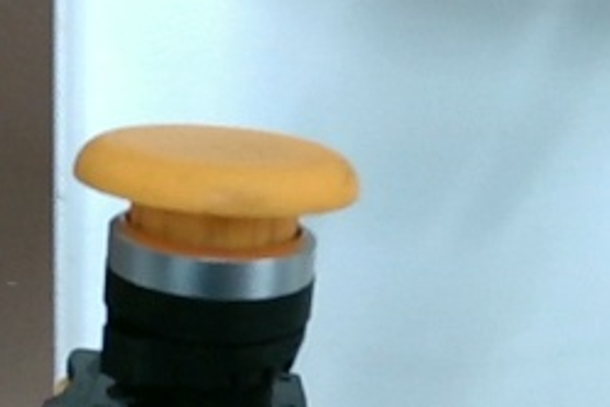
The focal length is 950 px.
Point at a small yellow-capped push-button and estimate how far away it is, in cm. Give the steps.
Position in the image: (211, 190)
Edge pixels: (83, 179), (351, 201)
Span in the image = sqrt((351 - 83)^2 + (201 - 179)^2) = 269 px
True span: about 3.7 cm
Distance from the camera = focal length * true span / span in the image = 950 * 3.7 / 269 = 13.1 cm
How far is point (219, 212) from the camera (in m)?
0.125
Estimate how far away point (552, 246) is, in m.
0.235
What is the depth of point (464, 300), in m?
0.241
